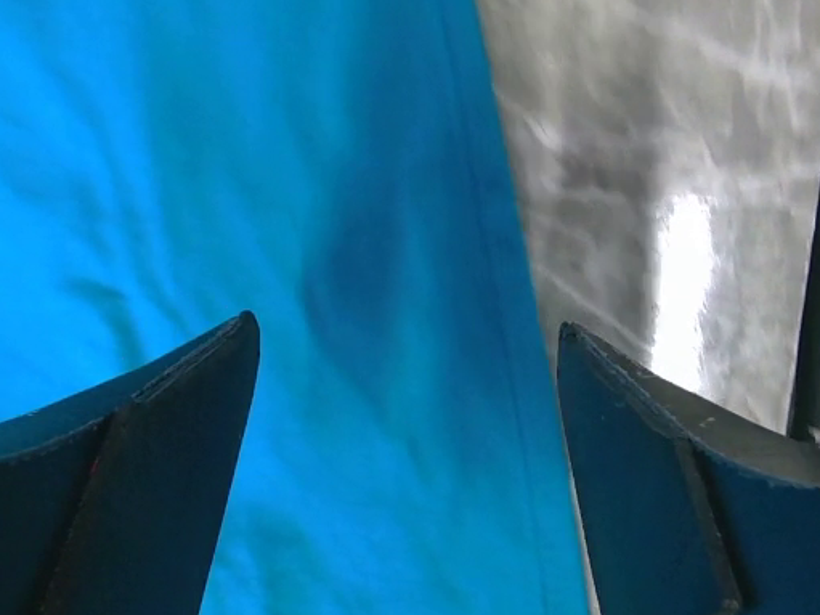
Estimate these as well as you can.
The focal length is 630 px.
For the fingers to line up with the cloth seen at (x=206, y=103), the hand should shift 5.5 cm to the left.
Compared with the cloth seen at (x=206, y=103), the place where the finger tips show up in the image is lower.
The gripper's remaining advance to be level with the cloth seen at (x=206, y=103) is 5.8 cm.
